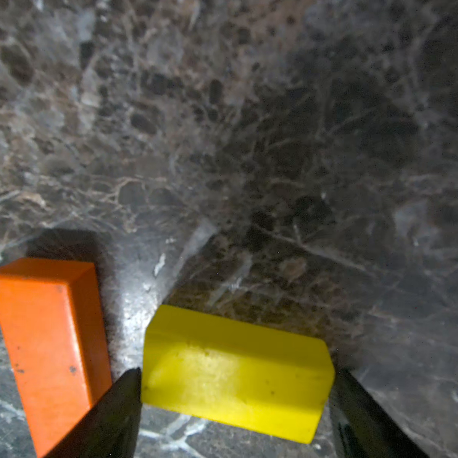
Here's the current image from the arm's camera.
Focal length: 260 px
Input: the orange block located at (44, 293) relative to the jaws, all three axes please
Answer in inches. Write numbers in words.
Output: two inches left, one inch up, zero inches forward
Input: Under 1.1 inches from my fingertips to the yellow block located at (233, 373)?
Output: yes
